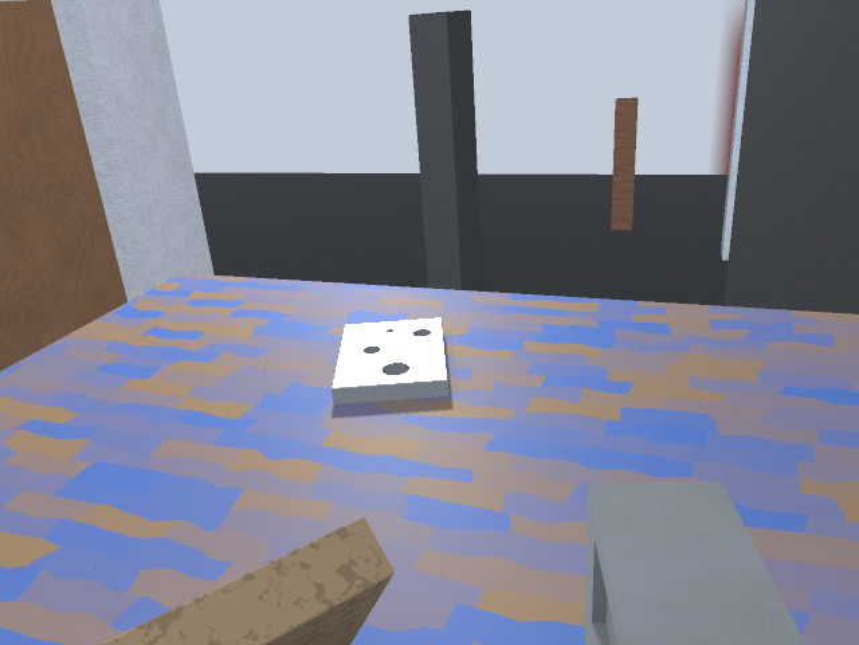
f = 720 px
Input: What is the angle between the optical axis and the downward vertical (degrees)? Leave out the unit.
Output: 66
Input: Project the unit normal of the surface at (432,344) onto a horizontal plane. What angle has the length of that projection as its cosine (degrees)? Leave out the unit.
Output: 90
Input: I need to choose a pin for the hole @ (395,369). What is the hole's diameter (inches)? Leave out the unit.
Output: 0.6
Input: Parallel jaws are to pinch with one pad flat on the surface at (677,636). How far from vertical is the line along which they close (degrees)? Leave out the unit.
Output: 0
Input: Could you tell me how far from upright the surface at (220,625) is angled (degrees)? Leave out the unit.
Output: 57
